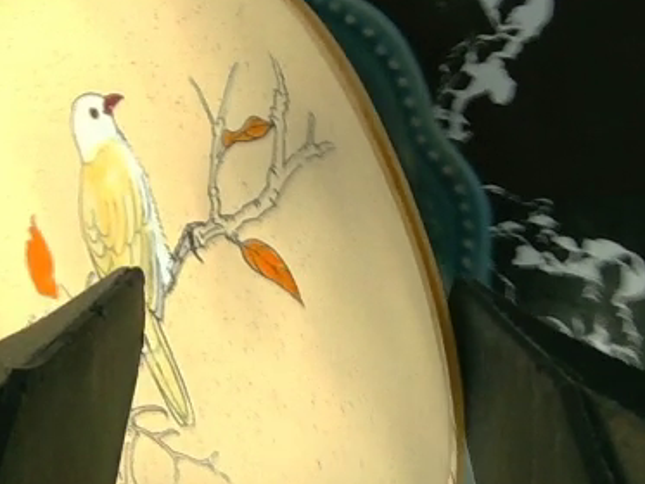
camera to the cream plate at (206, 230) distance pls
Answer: 17.4 cm.
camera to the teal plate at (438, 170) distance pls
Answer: 15.1 cm.
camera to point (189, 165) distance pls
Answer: 17.1 cm.
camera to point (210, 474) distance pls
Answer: 19.9 cm.
